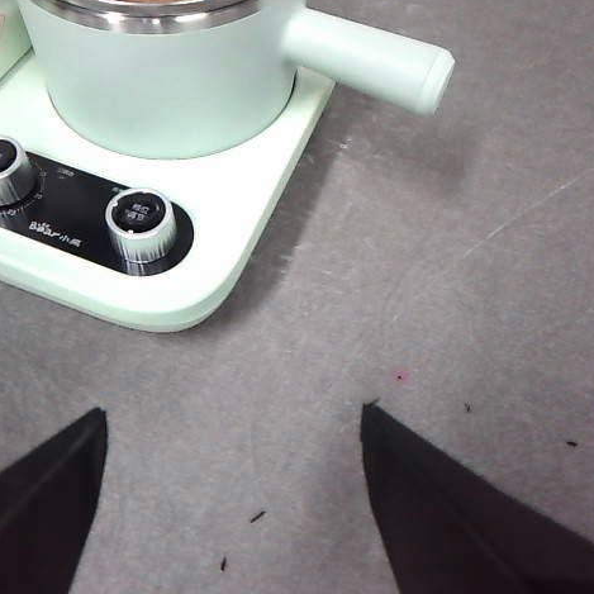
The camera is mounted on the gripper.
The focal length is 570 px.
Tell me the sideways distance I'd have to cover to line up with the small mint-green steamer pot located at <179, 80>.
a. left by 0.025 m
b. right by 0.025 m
a
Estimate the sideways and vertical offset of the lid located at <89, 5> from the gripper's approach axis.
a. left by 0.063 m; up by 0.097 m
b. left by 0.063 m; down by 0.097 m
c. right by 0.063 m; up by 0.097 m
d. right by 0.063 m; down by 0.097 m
a
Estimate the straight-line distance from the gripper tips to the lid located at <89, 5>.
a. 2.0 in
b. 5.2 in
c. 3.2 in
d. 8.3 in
d
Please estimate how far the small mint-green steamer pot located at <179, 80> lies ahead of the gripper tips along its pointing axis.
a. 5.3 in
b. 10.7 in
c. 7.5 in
c
